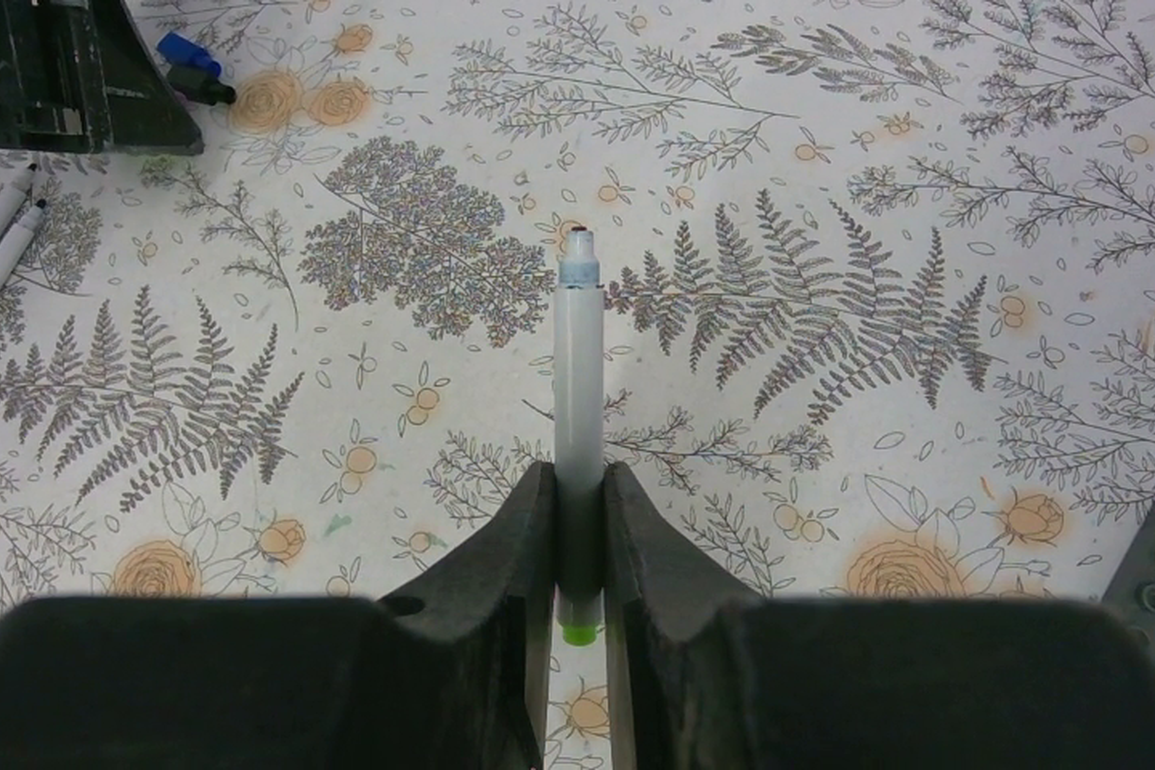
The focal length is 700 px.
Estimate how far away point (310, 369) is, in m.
0.299
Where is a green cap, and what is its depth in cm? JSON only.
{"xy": [578, 634], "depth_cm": 13.5}
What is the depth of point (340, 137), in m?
0.334
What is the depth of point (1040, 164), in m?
0.289
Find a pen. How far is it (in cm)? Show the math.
Location: (578, 303)
Opposite edges: (579, 228), (579, 645)
Size in the image = 645 - 228 = 417 px
True size ≈ 8.0 cm
Distance = focal length * true size / size in the image = 700 * 8.0 / 417 = 13.4 cm
